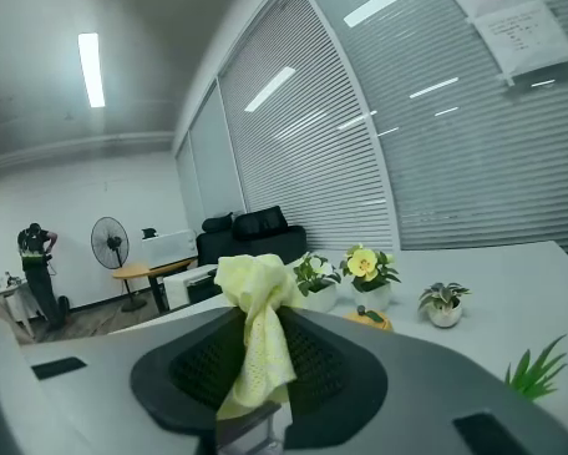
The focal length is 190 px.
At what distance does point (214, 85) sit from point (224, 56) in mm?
356

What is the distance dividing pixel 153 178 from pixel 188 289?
2.948 meters

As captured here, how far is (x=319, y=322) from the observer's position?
0.290ft

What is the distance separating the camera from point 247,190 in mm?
1500

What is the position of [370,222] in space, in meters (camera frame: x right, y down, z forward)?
(0.388, -0.019, 0.818)

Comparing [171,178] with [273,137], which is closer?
[273,137]

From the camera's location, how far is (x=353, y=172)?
2.689 ft

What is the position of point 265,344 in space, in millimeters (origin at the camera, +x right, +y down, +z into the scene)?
(-9, 67, 99)

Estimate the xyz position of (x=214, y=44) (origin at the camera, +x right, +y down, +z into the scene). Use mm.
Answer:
(-655, -1875, 1331)

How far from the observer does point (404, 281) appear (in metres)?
0.493

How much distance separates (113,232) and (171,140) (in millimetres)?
2034

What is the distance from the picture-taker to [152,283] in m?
1.490

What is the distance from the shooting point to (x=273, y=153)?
1.167m

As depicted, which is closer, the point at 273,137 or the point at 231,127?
the point at 273,137

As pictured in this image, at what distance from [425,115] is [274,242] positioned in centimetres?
91.4

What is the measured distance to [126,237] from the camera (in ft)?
8.137

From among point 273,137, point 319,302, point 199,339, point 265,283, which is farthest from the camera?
point 273,137

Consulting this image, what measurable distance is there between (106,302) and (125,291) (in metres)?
0.395

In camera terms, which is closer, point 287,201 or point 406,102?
point 406,102

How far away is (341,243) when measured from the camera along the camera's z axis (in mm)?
954

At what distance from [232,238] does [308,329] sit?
4.077ft

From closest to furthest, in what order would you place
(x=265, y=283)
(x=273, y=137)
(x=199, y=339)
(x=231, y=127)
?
(x=199, y=339) < (x=265, y=283) < (x=273, y=137) < (x=231, y=127)

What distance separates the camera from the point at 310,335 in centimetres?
8.3
